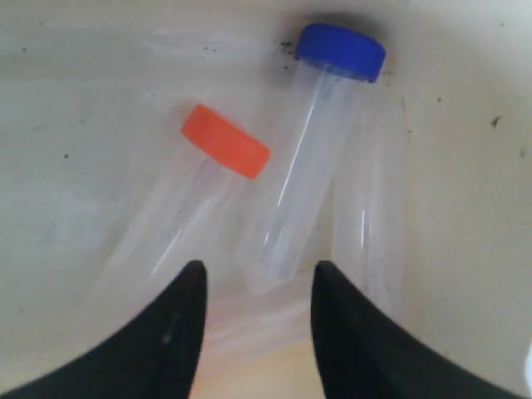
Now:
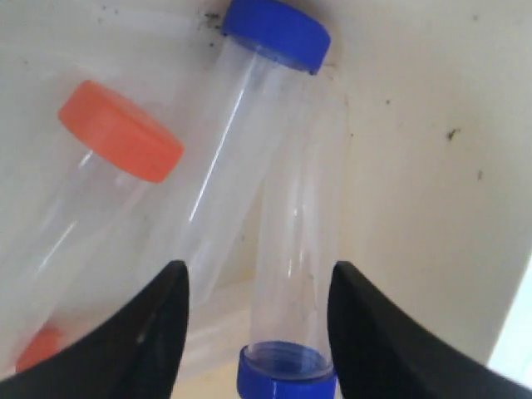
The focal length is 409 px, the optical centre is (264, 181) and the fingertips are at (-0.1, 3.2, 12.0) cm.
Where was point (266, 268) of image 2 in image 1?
[339, 253]
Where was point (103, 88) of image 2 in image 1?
[211, 108]
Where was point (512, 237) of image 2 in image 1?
out of view
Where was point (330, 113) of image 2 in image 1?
[389, 115]
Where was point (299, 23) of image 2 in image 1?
[358, 42]
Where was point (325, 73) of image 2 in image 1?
[383, 81]
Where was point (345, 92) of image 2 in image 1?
[402, 95]
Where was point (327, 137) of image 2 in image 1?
[388, 136]
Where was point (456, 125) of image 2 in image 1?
[499, 113]
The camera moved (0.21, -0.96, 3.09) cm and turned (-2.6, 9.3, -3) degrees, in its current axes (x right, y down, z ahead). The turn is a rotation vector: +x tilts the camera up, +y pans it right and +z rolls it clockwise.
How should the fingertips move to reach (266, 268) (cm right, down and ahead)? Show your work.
In image 1: (339, 253)
Lens distortion: small
Without the rotation = (339, 253) rotated by (2.6, -9.3, 3) degrees = (268, 235)
Parallax in y = 235 - 268 = -33 px
Pixels from centre = 235 - 181 = 54 px
Depth = (focal length * move down - pixels from centre * move ahead) / parallax = (409 * (-0.96) - 54 * 3.09) / (-33) = (-392.64 - 166.86) / (-33) = -559.5 / (-33) = 17.0 cm
Right of the camera = (x - centre x) * depth / focal length = (266 - 264) * 17.0 / 409 = 0.1 cm
Down from the camera = (y - centre y) * depth / focal length = (268 - 181) * 17.0 / 409 = 3.6 cm
From the fingertips = (right, down, depth) - fingertips = (0.1, 3.6, 17.0) - (-0.1, 3.2, 12.0) = (0.2, 0.4, 5.0) cm
Is that point where the fingertips would close? no
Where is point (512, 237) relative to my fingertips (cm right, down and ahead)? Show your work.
In image 1: out of view, so can't triangulate
Estimated depth ~ 10.7 cm
Right of the camera = (x - centre x) * depth / focal length = (512 - 264) * 10.7 / 409 = 6.5 cm
Down from the camera = (y - centre y) * depth / focal length = (237 - 181) * 10.7 / 409 = 1.5 cm
From the fingertips = (right, down, depth) - fingertips = (6.5, 1.5, 10.7) - (-0.1, 3.2, 12.0) = (6.6, -1.7, -1.3) cm
Is that point where the fingertips would close? no
